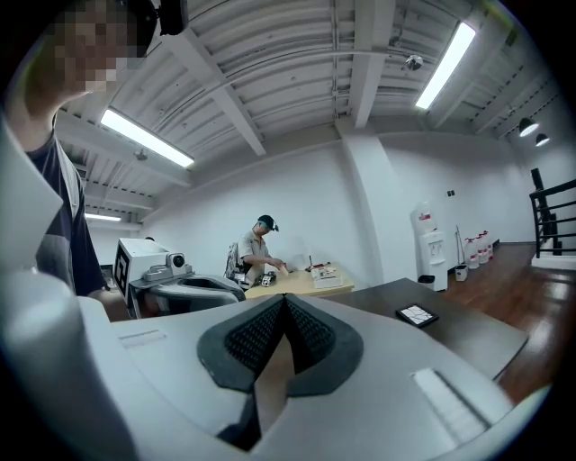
<question>Which one is farther, camera-wise: the surface at (229, 175) or the surface at (256, 259)?
a: the surface at (256, 259) b: the surface at (229, 175)</question>
<answer>b: the surface at (229, 175)</answer>
<question>Of the two, the surface at (409, 194) and the surface at (223, 217), which one is farther back?
a: the surface at (409, 194) b: the surface at (223, 217)</question>
<answer>b: the surface at (223, 217)</answer>
<question>Give the range difference of the surface at (167, 230) relative to the surface at (320, 259).
a: 0.18 meters b: 0.81 meters c: 0.49 meters d: 0.30 meters</question>
<answer>b: 0.81 meters</answer>
<question>is the camera less than 4 meters away from the surface at (403, 189)
a: Yes b: No</question>
<answer>a: Yes</answer>
<question>How distant is the surface at (403, 189) from the surface at (223, 217)?
a: 4.76 meters b: 3.12 meters</question>
<answer>b: 3.12 meters</answer>
<question>If I drew a straight line from the surface at (256, 259) to the surface at (320, 259), how long would it be?
a: 0.98 meters b: 0.69 meters c: 1.96 meters d: 1.39 meters</question>
<answer>a: 0.98 meters</answer>
<question>How long would a straight line from the surface at (167, 230) to the surface at (229, 175) be?
a: 5.38 meters b: 1.43 meters c: 3.46 meters d: 2.22 meters</question>
<answer>d: 2.22 meters</answer>
